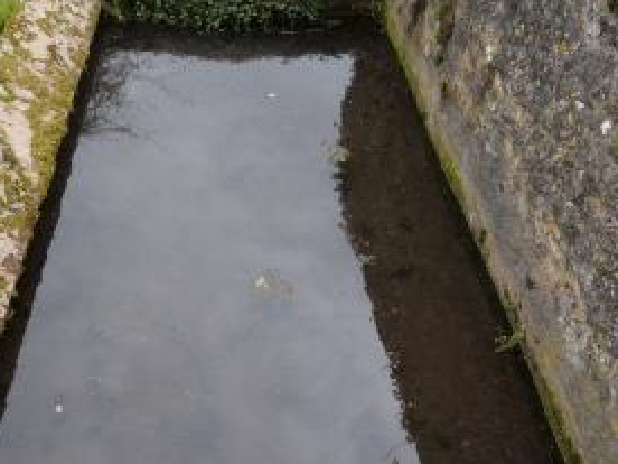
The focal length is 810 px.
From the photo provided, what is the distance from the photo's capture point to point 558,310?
15.3 ft

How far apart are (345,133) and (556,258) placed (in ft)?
8.48

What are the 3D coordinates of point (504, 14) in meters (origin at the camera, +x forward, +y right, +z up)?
(5.62, 1.30, 1.47)

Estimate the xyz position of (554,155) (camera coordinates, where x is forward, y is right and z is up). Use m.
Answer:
(4.84, 1.37, 0.44)

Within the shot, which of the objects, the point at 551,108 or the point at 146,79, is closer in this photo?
the point at 551,108

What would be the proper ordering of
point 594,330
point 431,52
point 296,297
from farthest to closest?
point 431,52 > point 296,297 > point 594,330

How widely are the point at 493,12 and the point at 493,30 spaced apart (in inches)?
5.9

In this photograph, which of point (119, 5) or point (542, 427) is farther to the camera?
point (119, 5)

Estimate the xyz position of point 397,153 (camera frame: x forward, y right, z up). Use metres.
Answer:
(6.72, 0.70, 0.65)

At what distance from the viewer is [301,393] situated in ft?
15.0

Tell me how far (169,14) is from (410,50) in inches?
94.8

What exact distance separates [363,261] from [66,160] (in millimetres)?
2319

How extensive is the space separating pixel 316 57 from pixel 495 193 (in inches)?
121

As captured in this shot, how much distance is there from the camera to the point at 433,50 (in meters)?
6.88

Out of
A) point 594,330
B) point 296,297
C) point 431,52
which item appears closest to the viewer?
point 594,330

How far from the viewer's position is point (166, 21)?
7970 mm

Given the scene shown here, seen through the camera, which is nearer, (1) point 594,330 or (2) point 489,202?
(1) point 594,330

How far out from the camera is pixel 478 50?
19.5 ft

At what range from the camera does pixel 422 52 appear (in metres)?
7.19

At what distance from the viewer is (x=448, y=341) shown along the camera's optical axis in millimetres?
5118

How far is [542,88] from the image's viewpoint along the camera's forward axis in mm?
5022

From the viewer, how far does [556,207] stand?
4763 mm

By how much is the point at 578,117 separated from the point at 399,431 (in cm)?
195
